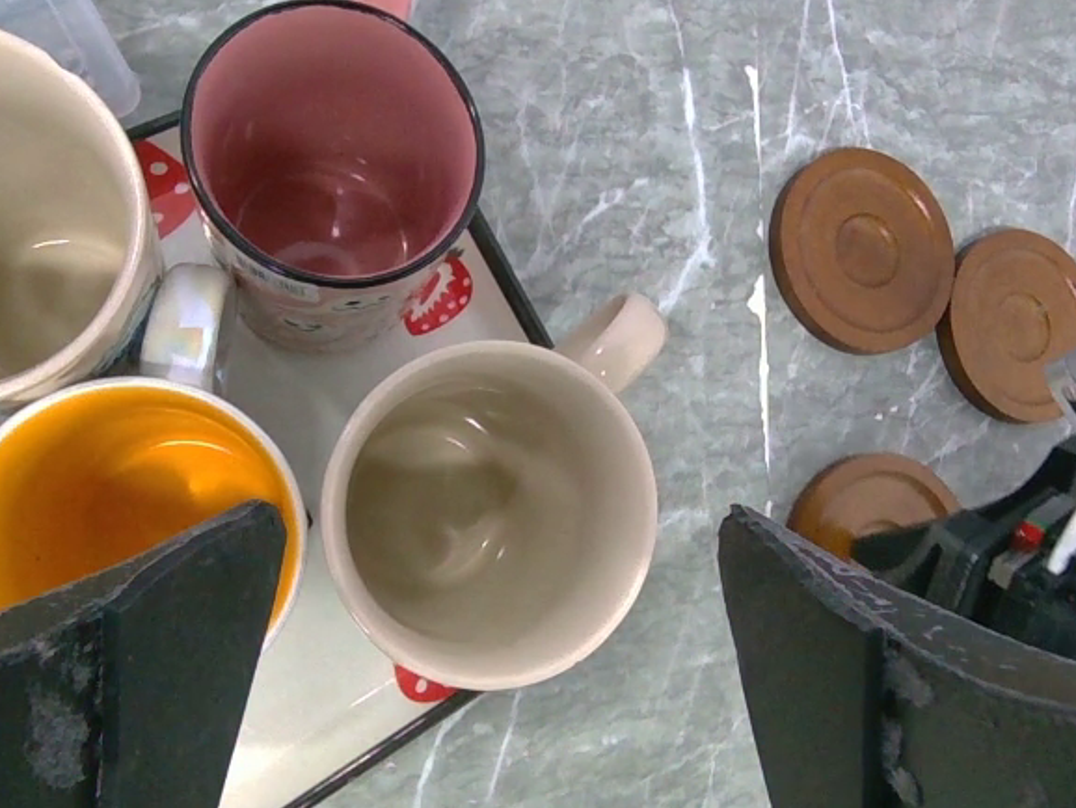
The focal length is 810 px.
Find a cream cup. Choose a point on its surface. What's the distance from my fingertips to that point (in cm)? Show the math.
Where the fingertips would meet: pixel (495, 516), depth: about 14.9 cm
Cream cup: pixel (488, 511), depth: about 34.0 cm
Forward = object depth - fingertip depth = 34.0 - 14.9 = 19.1 cm
Right of the fingertips: about -1.1 cm
Down from the fingertips: about 2.0 cm
Total distance = sqrt(forward^2 + right^2 + down^2) = sqrt(19.1^2 + (-1.1)^2 + 2.0^2) = 19.2 cm
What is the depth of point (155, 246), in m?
0.217
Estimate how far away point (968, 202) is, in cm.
45.5
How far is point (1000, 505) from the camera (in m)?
0.291
